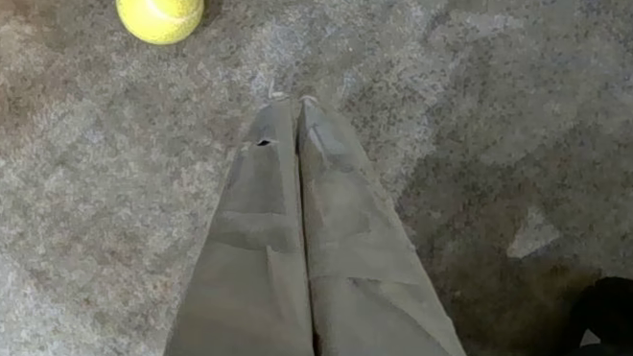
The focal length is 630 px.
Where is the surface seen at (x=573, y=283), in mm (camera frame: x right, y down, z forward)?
(225, 93, 591)

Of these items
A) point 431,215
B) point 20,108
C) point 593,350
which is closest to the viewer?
point 593,350

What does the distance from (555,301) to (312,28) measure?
0.329 metres

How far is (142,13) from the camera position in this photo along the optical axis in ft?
1.429

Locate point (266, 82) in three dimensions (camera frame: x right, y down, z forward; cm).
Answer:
(-4.4, -8.1, 51.6)

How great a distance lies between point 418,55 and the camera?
20.72 inches

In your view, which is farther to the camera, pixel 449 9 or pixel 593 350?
pixel 449 9

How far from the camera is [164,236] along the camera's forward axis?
0.537 metres

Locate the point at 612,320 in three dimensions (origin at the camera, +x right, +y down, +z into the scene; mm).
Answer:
(233, 114, 537)

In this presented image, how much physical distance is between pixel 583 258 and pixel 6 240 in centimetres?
51.3

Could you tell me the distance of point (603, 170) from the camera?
56.9 centimetres

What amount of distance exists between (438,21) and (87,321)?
404mm

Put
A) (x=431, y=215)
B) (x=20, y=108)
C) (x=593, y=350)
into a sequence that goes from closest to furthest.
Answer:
(x=593, y=350)
(x=20, y=108)
(x=431, y=215)

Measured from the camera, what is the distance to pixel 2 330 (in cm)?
54.0

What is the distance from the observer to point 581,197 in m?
0.573

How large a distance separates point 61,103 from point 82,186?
0.244ft

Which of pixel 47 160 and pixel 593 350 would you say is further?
pixel 47 160

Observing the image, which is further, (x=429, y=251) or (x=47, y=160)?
(x=429, y=251)

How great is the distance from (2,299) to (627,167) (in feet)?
1.849

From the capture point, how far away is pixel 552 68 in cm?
54.2

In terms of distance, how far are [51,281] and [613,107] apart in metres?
0.511

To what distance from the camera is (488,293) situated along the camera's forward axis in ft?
1.917

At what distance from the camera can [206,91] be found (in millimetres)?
512
